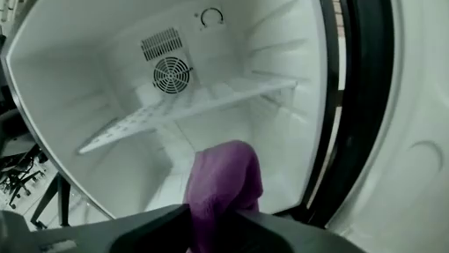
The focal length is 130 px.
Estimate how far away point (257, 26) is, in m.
0.159
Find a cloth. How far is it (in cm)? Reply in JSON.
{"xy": [221, 194], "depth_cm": 8.7}
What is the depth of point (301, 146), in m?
0.148
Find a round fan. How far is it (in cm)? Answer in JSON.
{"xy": [172, 75], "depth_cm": 27.8}
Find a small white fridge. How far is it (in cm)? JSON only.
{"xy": [98, 44], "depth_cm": 21.9}
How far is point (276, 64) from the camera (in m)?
0.161
